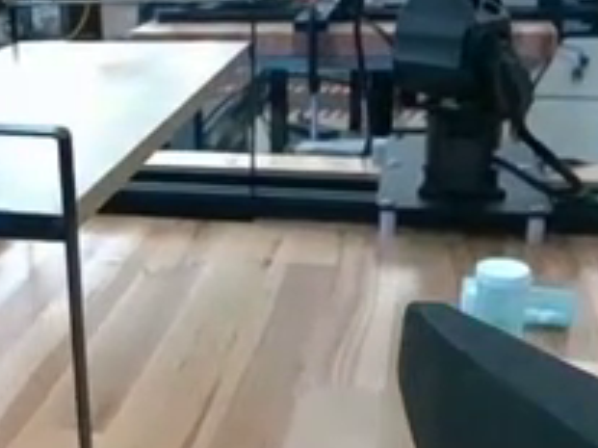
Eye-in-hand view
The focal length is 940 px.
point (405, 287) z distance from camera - 65.8 cm.
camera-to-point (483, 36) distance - 69.6 cm.
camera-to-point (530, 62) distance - 74.3 cm.
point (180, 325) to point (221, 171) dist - 25.9 cm.
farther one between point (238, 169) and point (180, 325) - Point (238, 169).
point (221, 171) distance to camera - 83.0 cm.
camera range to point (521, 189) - 76.4 cm.
